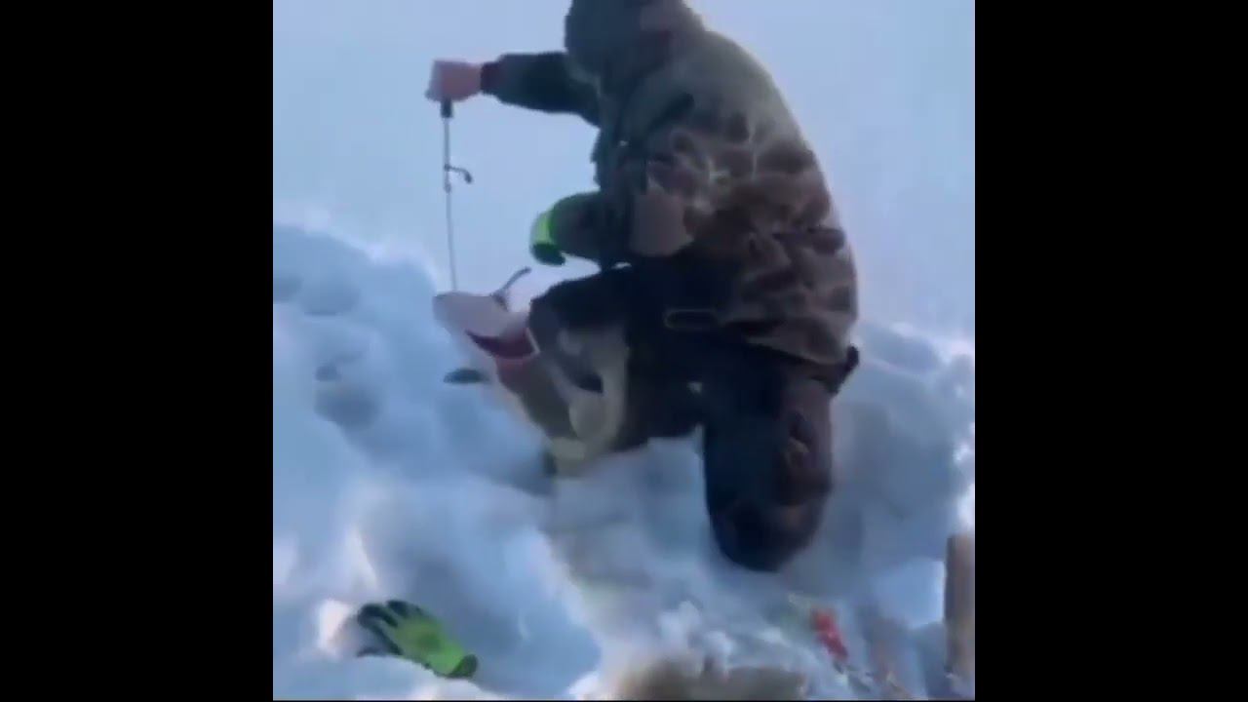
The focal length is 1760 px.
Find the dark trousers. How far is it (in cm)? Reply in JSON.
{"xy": [726, 407], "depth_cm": 342.0}
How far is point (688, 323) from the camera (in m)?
3.416
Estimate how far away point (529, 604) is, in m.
3.343
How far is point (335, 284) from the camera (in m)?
3.596
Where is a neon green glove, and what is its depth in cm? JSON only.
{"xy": [417, 639], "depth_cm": 328.8}
